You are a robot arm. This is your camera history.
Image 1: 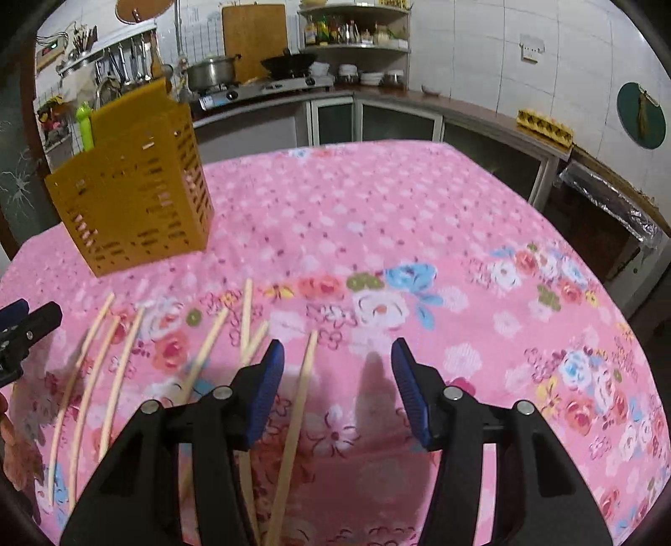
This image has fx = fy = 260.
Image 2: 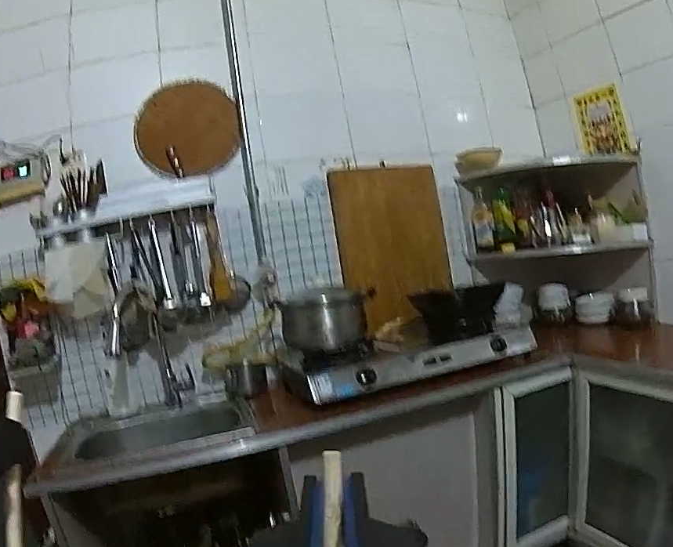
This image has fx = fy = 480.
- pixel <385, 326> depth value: 1.710m
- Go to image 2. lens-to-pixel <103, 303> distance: 1.359m
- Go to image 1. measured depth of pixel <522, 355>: 0.140m
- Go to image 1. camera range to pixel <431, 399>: 0.074m
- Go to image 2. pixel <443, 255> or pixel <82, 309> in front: pixel <82, 309>
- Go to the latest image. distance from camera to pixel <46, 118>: 1.403m
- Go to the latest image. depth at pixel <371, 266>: 1.726m
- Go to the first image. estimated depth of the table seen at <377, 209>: 0.255m
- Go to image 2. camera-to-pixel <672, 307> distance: 1.488m
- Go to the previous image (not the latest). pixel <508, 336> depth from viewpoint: 0.151m
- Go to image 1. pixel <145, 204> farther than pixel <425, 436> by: 0.107m
